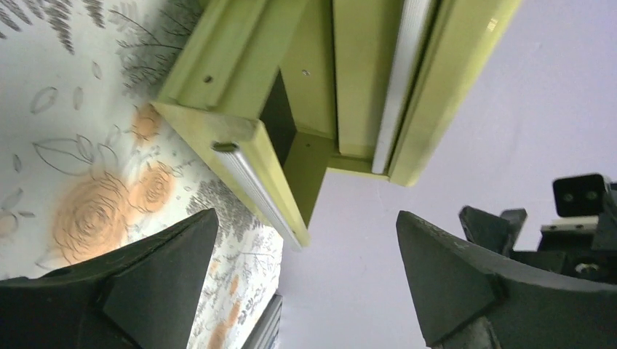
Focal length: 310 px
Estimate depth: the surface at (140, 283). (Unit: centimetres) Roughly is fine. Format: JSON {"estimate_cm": 8}
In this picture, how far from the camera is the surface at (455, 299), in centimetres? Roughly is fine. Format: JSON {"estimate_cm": 9}
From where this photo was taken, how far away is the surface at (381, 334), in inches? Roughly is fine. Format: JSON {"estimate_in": 23}
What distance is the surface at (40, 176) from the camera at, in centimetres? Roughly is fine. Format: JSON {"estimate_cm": 12}
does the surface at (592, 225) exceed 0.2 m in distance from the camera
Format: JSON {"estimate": true}
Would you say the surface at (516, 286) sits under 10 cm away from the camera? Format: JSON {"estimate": true}
